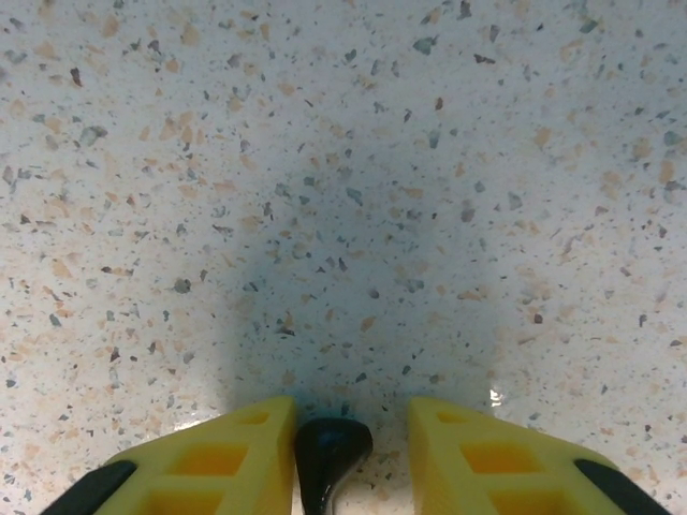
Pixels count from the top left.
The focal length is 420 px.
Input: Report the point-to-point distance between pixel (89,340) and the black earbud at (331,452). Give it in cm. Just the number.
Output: 5.9
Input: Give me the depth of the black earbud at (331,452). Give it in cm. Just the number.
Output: 8.5
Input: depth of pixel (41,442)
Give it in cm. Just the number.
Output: 9.7
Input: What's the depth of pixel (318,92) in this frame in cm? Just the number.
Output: 8.4
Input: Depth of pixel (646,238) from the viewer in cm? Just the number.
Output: 8.6
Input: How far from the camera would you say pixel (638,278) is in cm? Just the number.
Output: 8.7
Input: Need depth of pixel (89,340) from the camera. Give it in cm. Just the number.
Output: 9.3
